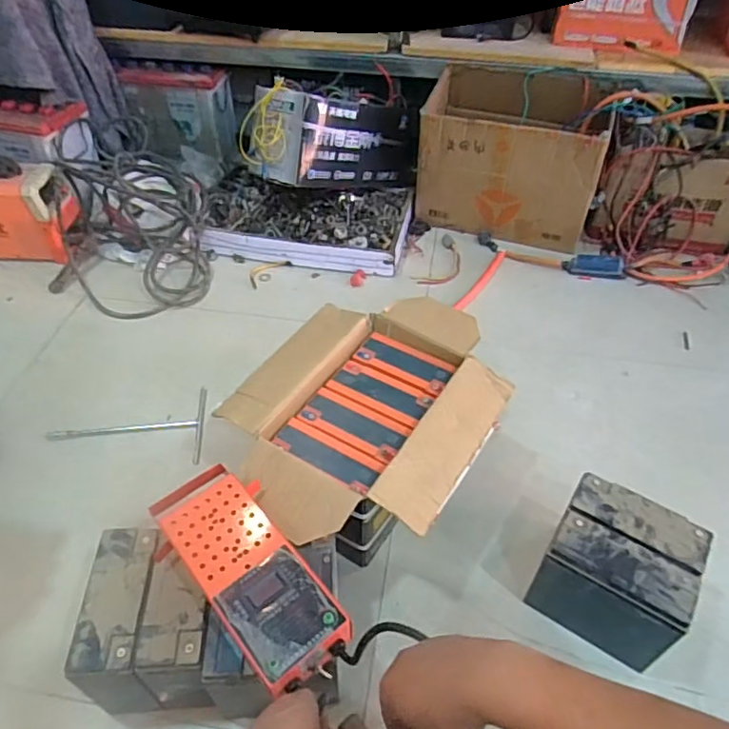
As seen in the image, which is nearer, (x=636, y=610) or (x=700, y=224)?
(x=636, y=610)

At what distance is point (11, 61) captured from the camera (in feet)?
4.215

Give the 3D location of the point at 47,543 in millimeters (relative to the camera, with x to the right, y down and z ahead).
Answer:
(-509, 288, 927)

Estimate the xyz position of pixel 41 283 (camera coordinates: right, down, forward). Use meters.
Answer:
(-0.778, -0.196, 1.390)

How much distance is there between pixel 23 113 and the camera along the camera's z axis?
1.359 m

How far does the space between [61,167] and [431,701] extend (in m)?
1.423

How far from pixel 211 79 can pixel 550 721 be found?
5.329 feet

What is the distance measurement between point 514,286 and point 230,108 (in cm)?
95.0

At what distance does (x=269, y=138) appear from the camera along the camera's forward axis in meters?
1.302

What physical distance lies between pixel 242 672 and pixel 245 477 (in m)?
0.246

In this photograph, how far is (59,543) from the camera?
92.6 cm

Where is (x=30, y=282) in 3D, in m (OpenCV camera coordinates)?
(-0.803, -0.198, 1.390)

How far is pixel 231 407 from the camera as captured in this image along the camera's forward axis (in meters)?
0.880

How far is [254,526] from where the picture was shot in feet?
2.348

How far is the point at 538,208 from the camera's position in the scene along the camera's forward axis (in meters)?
1.400

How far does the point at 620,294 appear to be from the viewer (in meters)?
1.385

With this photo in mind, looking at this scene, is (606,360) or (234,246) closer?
(606,360)

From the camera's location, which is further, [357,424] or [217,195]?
[217,195]

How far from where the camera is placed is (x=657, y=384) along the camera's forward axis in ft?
3.945

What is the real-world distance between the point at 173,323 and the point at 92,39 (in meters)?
0.761

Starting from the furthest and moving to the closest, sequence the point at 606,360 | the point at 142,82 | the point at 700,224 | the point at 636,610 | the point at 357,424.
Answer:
the point at 142,82 → the point at 700,224 → the point at 606,360 → the point at 357,424 → the point at 636,610

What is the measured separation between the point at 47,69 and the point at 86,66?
141 millimetres

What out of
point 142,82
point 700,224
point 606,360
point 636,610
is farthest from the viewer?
point 142,82
